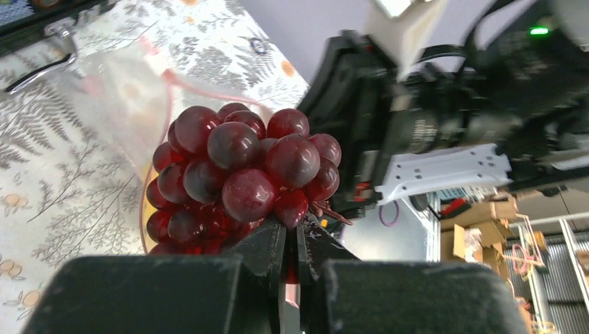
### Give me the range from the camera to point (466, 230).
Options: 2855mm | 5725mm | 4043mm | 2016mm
2855mm

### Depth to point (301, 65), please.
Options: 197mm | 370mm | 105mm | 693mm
693mm

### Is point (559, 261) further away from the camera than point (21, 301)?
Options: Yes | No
Yes

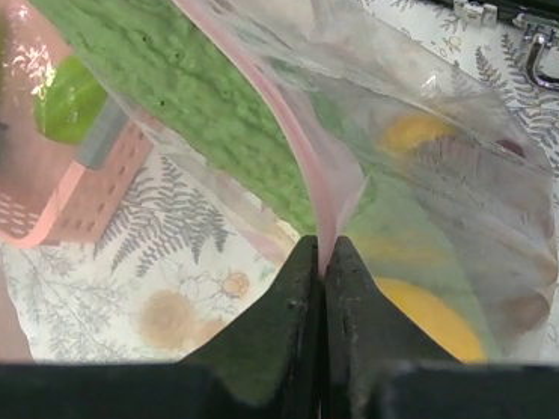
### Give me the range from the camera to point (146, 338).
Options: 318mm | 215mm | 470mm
470mm

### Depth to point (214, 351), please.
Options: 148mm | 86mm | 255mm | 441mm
86mm

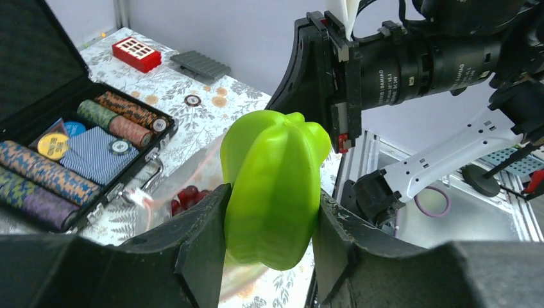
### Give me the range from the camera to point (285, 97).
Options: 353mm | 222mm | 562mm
222mm

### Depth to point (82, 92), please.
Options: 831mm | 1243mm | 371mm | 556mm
556mm

